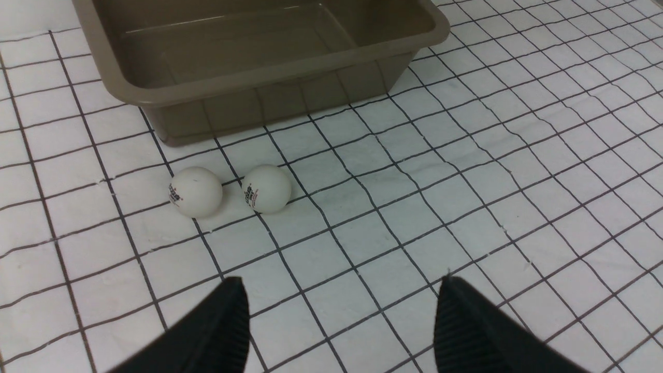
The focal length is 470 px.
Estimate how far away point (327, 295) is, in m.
0.360
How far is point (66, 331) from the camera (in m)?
0.313
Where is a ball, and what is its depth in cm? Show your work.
Position in the image: (197, 189)
Edges: (169, 192), (222, 192)
Apparent span = 222 - 169 = 53 px
Physical span ~ 3.9 cm
Depth = focal length * physical span / apparent span = 470 * 3.9 / 53 = 34.6 cm
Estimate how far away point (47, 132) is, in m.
0.406
